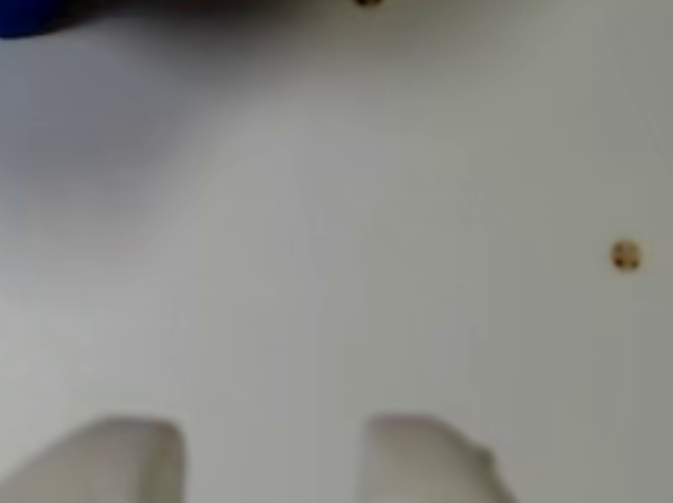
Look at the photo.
Query: How far is the spot at pixel (74,120) from me, looking through this camera (cm)? Answer in a sentence.
Result: The camera is separated from the spot at pixel (74,120) by 21.2 centimeters.
Query: How far is the spot at pixel (583,398) from where the picture was taken (cm)? Answer in a sentence.
Result: The camera sees the spot at pixel (583,398) at a depth of 22.6 centimeters.
Query: What's the depth to the spot at pixel (583,365) (cm)? Answer in a sentence.
Result: Relative to the camera, the spot at pixel (583,365) sits at a depth of 22.9 centimeters.
Query: How far does the camera sit from the spot at pixel (616,319) (cm)? Answer in a sentence.
Result: The camera is separated from the spot at pixel (616,319) by 23.6 centimeters.
